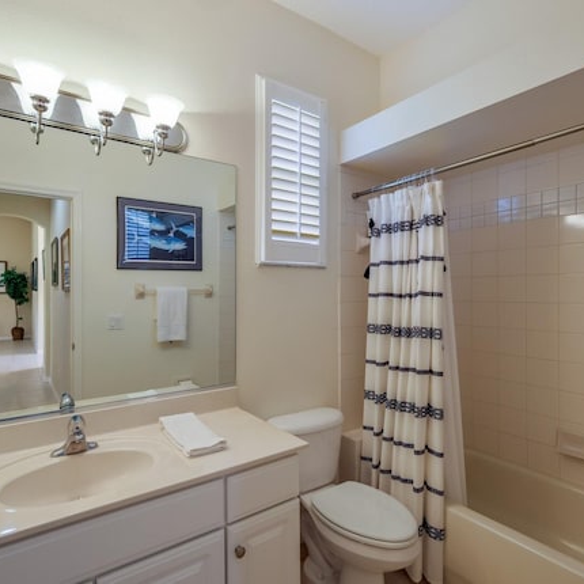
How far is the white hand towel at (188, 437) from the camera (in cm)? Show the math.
Opposite edges: (159, 418), (226, 446)
Actual span ≈ 25.5 cm
Span in pixels = √((226 - 159)² + (446 - 418)²) = 73 px
Focal length ≈ 370 px
Depth = focal length · actual span / span in pixels = 370 · 25.5 / 73 = 129.2 cm
